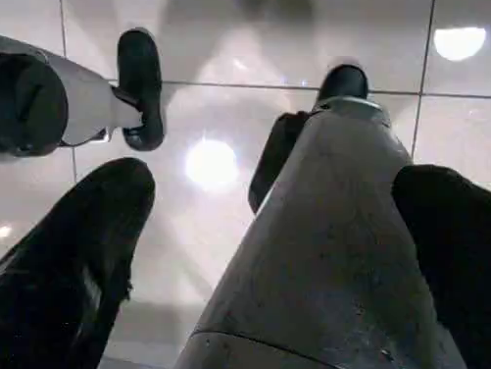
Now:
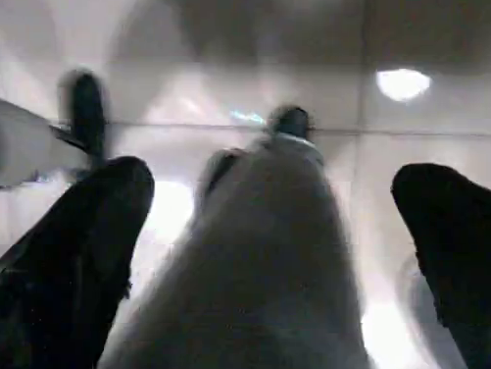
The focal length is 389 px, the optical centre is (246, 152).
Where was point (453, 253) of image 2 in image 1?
on the gripper
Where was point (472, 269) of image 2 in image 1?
on the gripper
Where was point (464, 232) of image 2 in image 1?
on the gripper
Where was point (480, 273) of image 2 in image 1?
on the gripper
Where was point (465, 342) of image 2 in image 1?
on the gripper
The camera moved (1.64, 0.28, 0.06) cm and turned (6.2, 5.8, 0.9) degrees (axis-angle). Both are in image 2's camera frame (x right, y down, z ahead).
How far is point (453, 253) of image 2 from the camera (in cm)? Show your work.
In image 1: it moves with the camera, so can't triangulate
Depth by eye ≈ 7.9 cm
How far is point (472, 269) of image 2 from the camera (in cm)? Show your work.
In image 1: it moves with the camera, so can't triangulate
Depth by eye ≈ 7.4 cm
